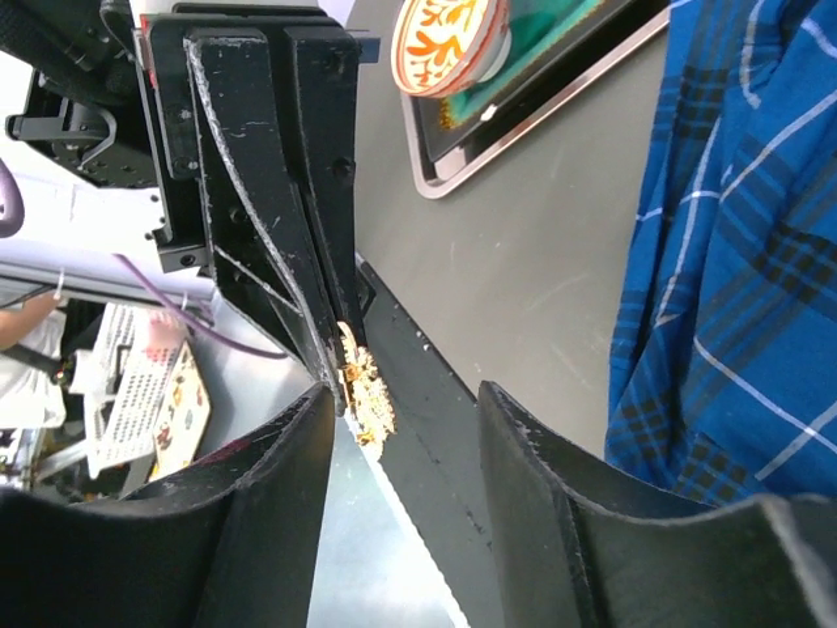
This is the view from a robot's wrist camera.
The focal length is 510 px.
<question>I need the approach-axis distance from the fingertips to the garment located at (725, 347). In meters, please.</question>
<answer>0.064 m</answer>
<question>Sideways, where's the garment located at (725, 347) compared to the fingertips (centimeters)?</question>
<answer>15.0 cm right</answer>
